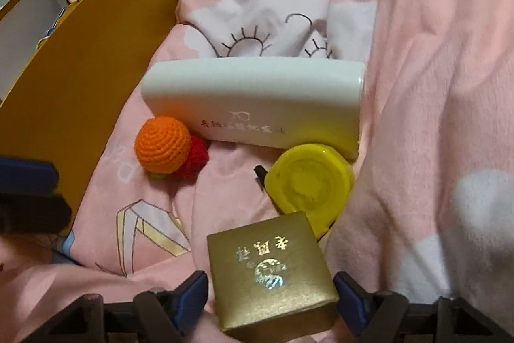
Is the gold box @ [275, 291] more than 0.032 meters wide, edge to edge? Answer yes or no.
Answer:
yes
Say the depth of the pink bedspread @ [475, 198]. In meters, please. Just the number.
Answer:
0.086
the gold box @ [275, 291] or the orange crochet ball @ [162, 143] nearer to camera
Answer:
gold box
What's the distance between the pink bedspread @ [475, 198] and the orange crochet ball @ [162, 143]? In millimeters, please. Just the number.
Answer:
182
